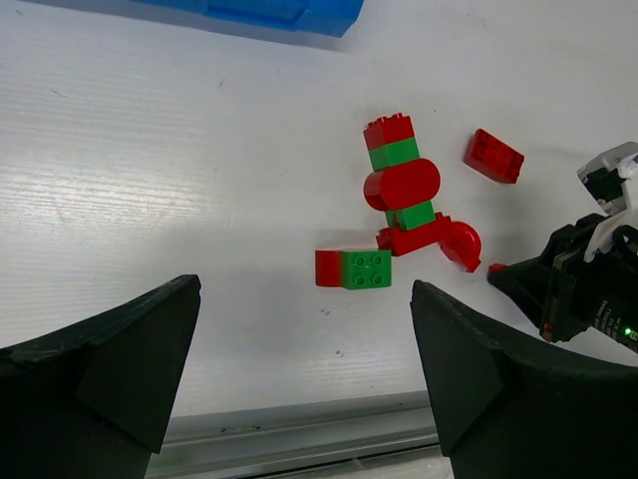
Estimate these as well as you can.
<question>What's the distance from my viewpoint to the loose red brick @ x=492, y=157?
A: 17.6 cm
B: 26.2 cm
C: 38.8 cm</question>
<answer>C: 38.8 cm</answer>
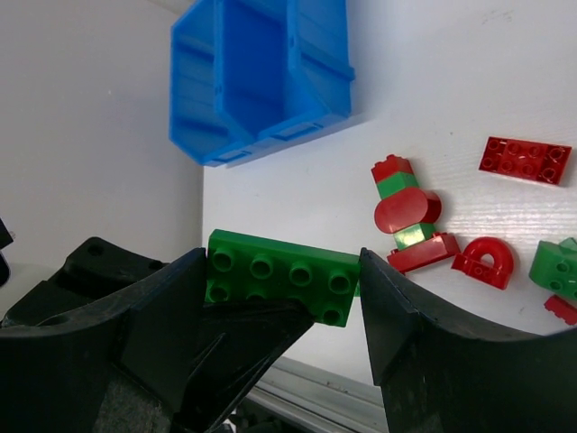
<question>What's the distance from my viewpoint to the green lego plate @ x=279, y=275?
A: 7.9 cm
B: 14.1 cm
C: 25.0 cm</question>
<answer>B: 14.1 cm</answer>
